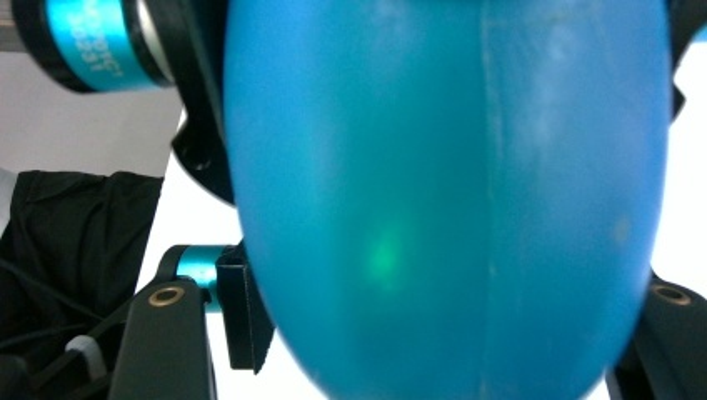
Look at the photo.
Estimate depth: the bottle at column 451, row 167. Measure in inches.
1.4 inches.
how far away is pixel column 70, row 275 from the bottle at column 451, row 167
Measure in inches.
15.9 inches.
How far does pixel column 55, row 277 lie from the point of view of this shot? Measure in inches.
12.8 inches.
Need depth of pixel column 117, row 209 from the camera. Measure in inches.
14.0 inches.
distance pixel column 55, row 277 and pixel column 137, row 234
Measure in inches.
2.9 inches.
